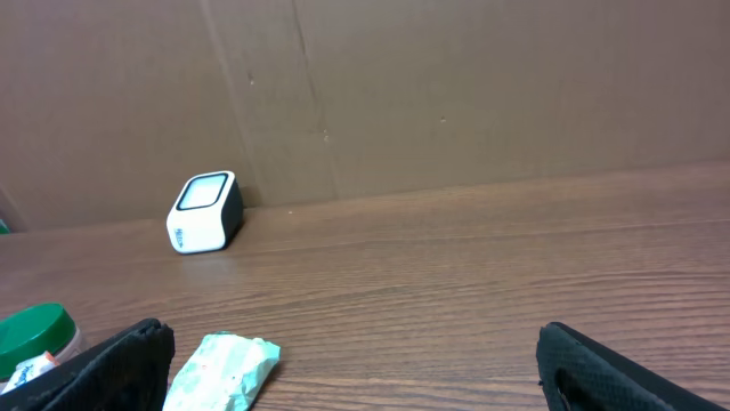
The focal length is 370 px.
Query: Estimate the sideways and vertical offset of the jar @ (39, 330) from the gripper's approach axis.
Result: Left by 10.7 in, down by 6.0 in.
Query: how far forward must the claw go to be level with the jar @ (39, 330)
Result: Around 6.3 in.
